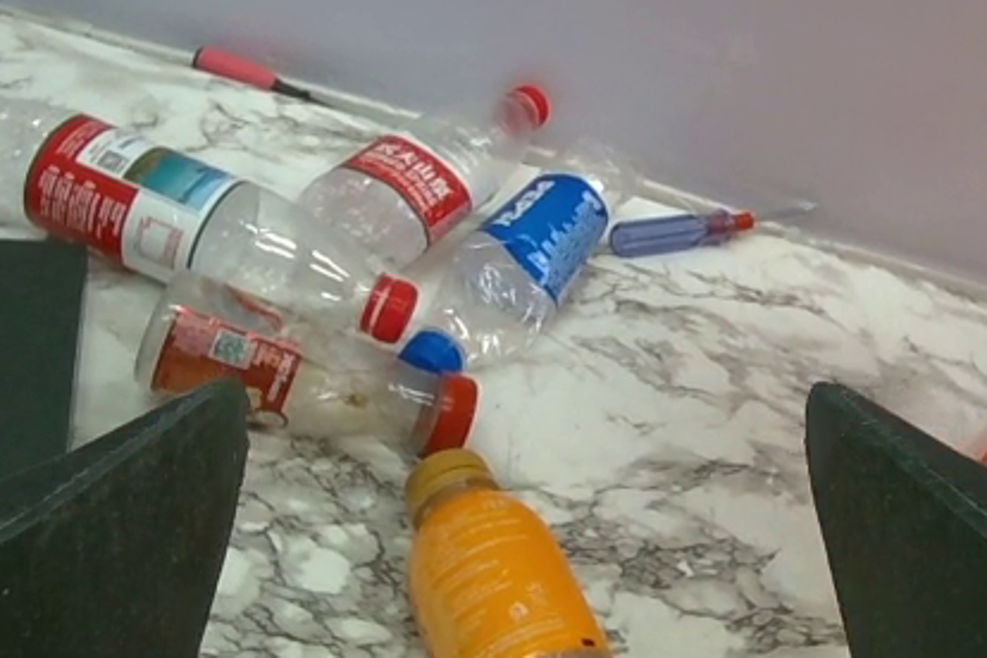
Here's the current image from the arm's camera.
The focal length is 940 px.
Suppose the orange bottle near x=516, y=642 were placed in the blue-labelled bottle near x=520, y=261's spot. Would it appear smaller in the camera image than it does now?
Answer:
Yes
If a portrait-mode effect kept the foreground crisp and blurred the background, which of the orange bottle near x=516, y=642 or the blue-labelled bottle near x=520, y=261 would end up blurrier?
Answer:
The blue-labelled bottle
